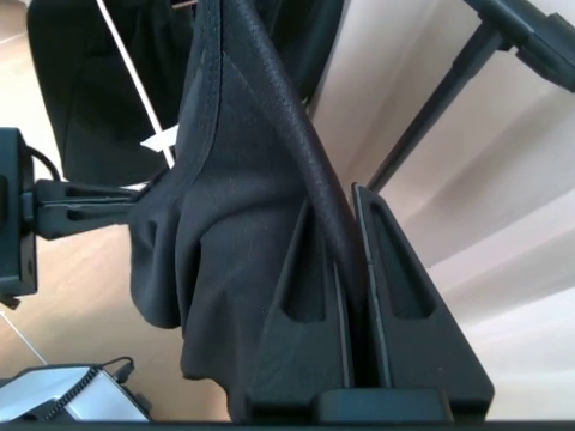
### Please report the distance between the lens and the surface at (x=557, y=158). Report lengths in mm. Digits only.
543

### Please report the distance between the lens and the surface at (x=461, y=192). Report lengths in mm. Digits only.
718

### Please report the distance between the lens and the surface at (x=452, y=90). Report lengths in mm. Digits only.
344

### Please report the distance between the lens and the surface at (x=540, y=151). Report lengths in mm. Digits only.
557

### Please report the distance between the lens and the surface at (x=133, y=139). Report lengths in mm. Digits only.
673

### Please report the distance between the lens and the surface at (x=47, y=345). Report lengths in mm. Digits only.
1173

